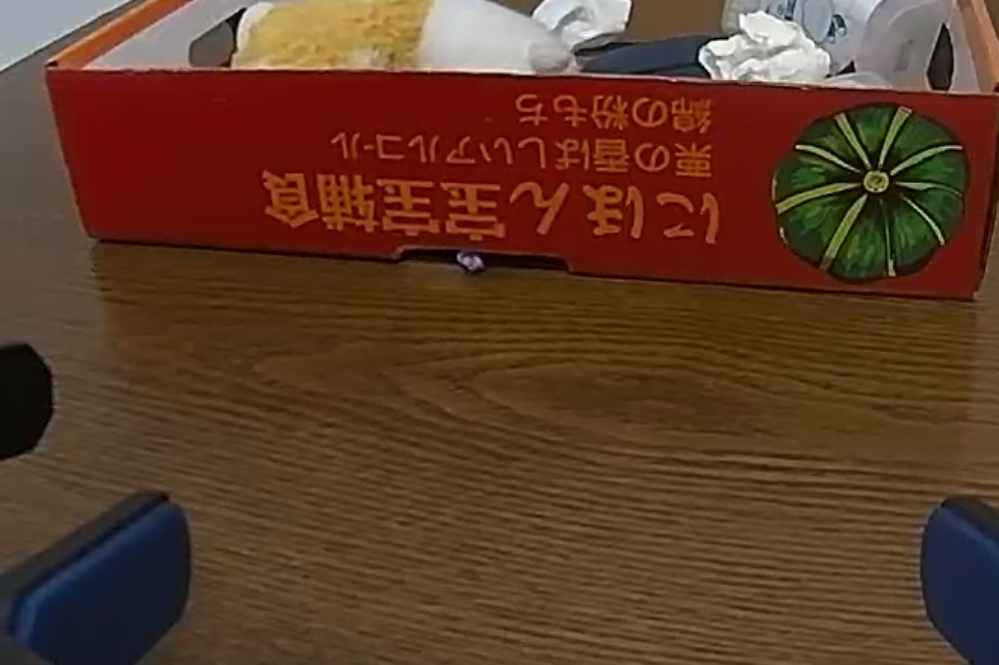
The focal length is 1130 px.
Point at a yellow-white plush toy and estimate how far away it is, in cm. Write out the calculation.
Position in the image: (369, 9)
Endpoints: (246, 9), (526, 15)
Size in pixels = sqrt((526 - 246)^2 + (15 - 9)^2) = 280 px
Physical size ≈ 11.0 cm
Distance = focal length * physical size / size in pixels = 1130 * 11.0 / 280 = 44.4 cm
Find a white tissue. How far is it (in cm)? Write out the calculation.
Position in the image: (771, 50)
Endpoints: (707, 44), (826, 52)
Size in pixels = sqrt((826 - 707)^2 + (52 - 44)^2) = 119 px
Physical size ≈ 4.0 cm
Distance = focal length * physical size / size in pixels = 1130 * 4.0 / 119 = 38.0 cm
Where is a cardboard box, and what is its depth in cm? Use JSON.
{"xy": [596, 173], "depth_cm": 34.6}
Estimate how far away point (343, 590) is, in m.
0.249
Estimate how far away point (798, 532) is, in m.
0.258
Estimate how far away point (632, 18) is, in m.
0.555
